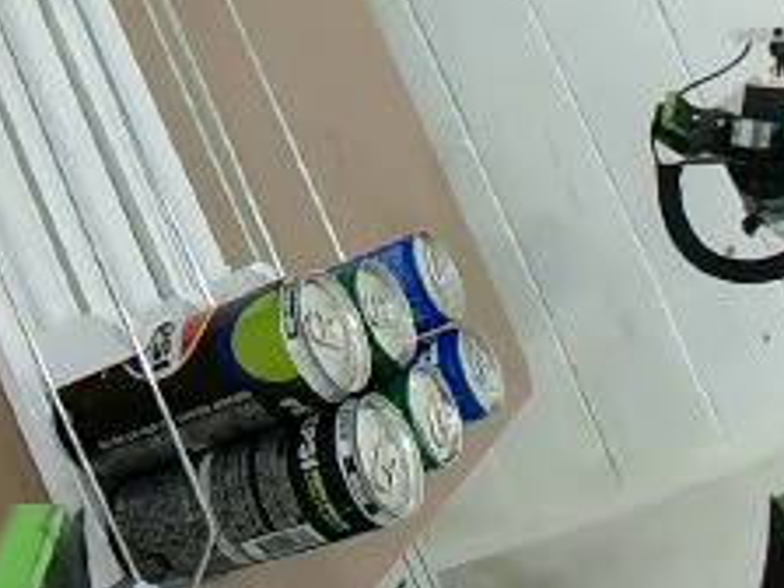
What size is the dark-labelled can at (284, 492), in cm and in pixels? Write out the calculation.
Physical size ≈ 13.2 cm
Edges: (131, 549), (414, 446)
Apparent size = √((414 − 131)² + (549 − 446)²) = 301 px
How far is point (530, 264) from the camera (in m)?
2.012
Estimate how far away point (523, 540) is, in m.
2.055
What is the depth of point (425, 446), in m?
0.554
